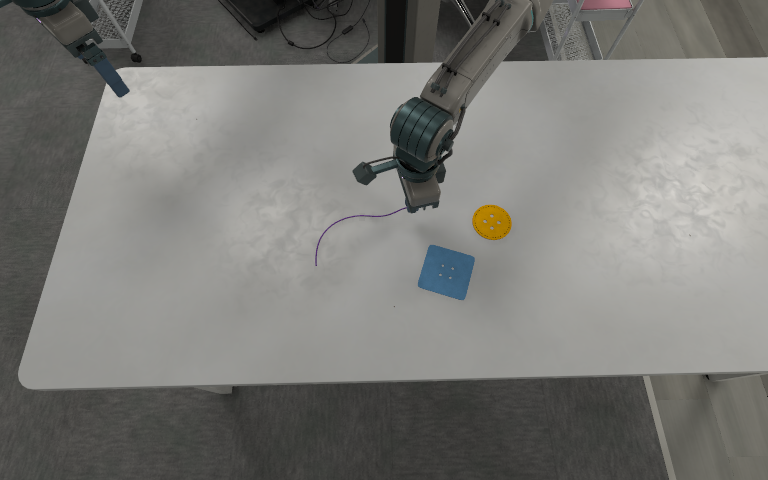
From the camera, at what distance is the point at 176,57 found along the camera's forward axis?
201.4 cm

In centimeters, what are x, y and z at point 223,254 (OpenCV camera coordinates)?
(-29.8, 2.7, 80.8)

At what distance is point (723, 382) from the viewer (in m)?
1.44

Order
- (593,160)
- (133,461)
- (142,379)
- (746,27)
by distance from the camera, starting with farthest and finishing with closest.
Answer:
(746,27)
(133,461)
(593,160)
(142,379)

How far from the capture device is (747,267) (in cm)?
80.1

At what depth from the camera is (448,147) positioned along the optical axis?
0.58 meters

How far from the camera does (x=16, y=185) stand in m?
1.73

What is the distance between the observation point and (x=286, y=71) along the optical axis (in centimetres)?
99.1

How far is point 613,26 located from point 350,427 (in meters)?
2.16

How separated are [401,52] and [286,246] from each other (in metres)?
0.88

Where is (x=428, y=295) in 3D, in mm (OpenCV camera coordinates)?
(80, 99, 777)

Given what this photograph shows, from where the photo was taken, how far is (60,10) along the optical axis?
593 millimetres

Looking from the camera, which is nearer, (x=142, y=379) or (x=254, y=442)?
(x=142, y=379)

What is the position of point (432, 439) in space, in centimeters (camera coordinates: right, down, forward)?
(15.2, 62.6, 136.4)

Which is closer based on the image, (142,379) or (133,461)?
(142,379)

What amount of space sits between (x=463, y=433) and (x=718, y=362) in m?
0.82

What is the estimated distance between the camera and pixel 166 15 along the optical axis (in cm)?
212.6

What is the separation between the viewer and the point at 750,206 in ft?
2.80

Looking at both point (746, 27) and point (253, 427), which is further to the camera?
point (746, 27)

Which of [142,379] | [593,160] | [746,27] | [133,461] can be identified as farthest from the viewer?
[746,27]

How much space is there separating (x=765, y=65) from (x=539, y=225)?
712 millimetres

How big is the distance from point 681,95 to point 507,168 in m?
0.45

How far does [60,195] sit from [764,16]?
330.5 cm
